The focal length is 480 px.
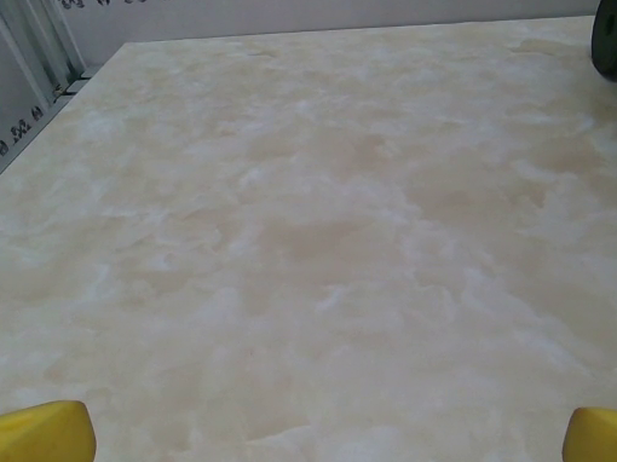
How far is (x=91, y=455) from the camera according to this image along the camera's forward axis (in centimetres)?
9.4

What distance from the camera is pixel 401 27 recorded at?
421 millimetres

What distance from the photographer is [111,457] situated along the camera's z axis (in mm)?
167

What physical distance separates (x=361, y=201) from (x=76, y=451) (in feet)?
0.620

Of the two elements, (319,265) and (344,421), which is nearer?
(344,421)

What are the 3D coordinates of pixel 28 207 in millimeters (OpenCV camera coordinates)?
(-167, -14, 288)

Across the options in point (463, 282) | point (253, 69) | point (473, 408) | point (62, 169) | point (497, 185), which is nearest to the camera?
point (473, 408)

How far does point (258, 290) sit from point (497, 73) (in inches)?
9.60

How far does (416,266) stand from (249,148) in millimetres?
142

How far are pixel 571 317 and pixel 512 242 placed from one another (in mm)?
46

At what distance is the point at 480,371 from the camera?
0.569 feet

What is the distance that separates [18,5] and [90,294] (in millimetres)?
337

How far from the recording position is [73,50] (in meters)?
0.473

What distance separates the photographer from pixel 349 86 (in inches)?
13.79

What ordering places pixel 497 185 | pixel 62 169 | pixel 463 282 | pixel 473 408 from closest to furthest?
pixel 473 408, pixel 463 282, pixel 497 185, pixel 62 169

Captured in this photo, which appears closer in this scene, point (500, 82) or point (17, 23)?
point (500, 82)

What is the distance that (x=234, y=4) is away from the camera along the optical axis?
43.0cm

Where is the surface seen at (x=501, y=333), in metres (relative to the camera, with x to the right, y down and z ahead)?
(0.077, 0.041, 0.184)

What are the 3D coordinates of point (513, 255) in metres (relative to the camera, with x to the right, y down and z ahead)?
(0.093, 0.011, 0.213)

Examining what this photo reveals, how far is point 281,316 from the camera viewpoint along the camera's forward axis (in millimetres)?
204

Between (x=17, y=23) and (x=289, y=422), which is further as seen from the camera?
(x=17, y=23)

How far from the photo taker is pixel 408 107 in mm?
320
